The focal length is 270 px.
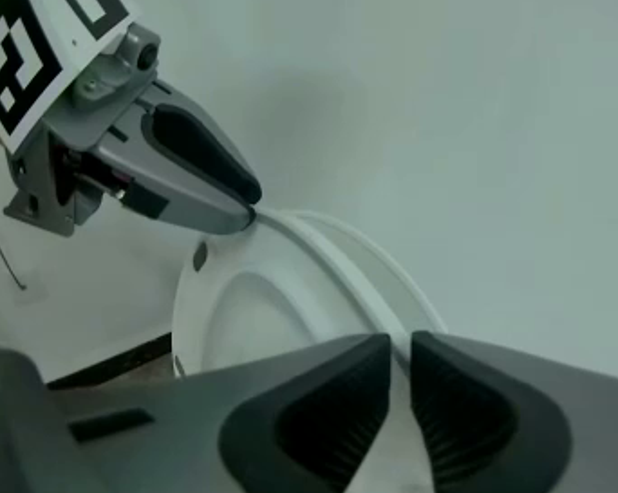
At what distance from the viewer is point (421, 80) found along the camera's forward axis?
361mm

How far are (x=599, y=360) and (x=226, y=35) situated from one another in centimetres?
114.1

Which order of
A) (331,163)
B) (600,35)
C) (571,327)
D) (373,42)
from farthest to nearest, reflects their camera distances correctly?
(331,163), (373,42), (571,327), (600,35)

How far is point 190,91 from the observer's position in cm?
66.7

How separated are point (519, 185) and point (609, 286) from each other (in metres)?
0.213

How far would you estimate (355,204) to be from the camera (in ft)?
1.754

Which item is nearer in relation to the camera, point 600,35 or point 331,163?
point 600,35

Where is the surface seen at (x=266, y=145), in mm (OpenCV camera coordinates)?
(-118, -255, 690)

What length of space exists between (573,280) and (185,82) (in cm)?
94.3

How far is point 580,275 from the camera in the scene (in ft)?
0.893

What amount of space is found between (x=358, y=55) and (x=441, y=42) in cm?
16.7

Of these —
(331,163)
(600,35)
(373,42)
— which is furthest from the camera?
(331,163)

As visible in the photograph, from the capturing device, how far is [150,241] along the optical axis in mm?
810

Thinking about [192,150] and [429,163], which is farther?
[429,163]

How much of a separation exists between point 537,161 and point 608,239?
0.156 meters

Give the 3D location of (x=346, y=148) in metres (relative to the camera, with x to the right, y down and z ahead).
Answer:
(0.067, -0.191, 0.512)

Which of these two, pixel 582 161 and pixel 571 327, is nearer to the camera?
pixel 582 161

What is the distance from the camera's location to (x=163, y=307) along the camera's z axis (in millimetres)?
940

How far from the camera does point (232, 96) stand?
0.751 metres

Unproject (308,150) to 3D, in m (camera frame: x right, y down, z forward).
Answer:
(-0.008, -0.210, 0.588)

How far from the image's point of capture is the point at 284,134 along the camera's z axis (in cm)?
63.0

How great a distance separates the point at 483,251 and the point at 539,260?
0.296 ft

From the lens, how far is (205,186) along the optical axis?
164 millimetres
